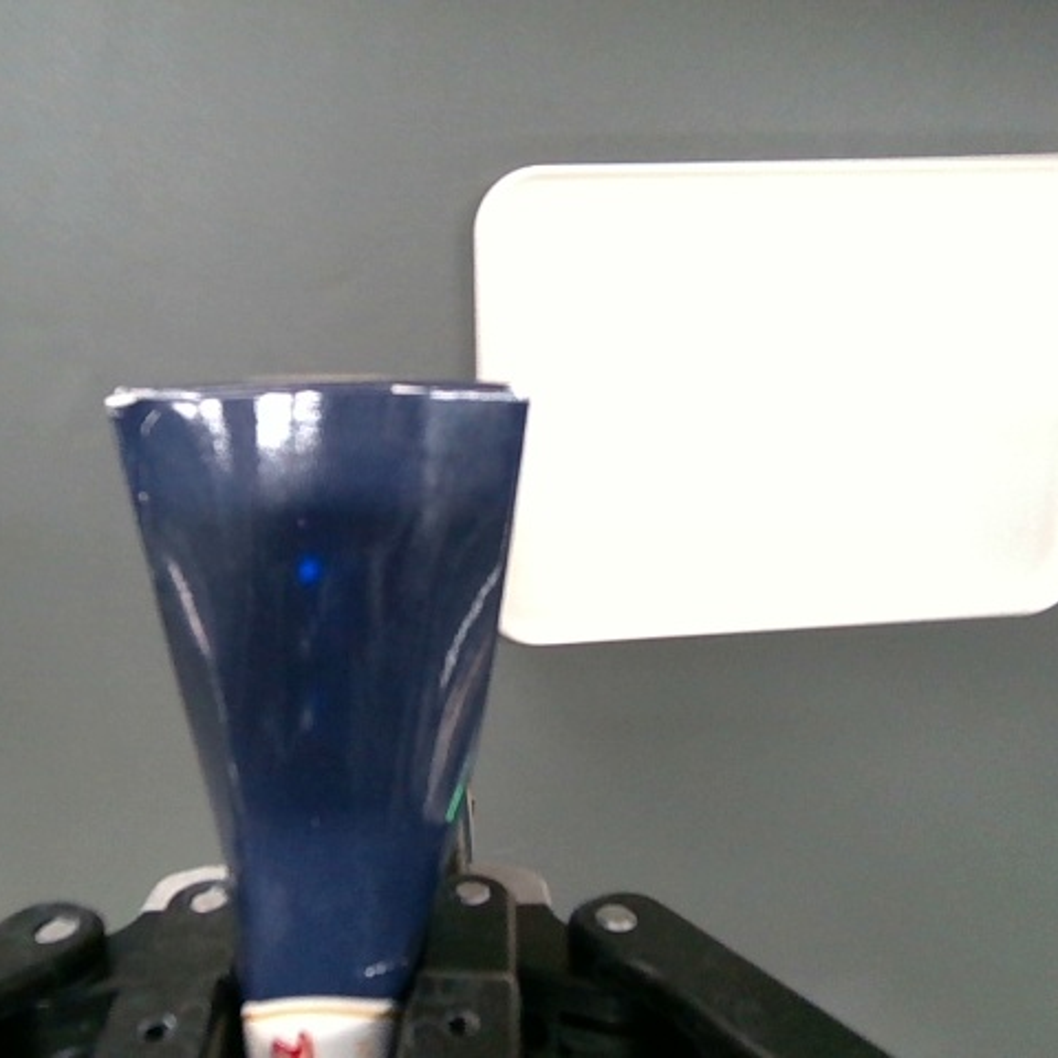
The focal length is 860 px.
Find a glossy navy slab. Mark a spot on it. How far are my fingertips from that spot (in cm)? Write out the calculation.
Where the fingertips would meet: at (352, 814), depth ≈ 16.3 cm
Glossy navy slab: at (325, 519), depth ≈ 8.5 cm
Ahead = object depth - fingertip depth = 8.5 - 16.3 = -7.8 cm
Right of the fingertips ≈ 0.3 cm
Down from the fingertips ≈ -5.5 cm
Distance = √(ahead² + right² + down²) = √((-7.8)² + 0.3² + (-5.5)²) = 9.5 cm
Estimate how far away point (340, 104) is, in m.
0.426
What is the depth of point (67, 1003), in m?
0.104
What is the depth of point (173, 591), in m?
0.089
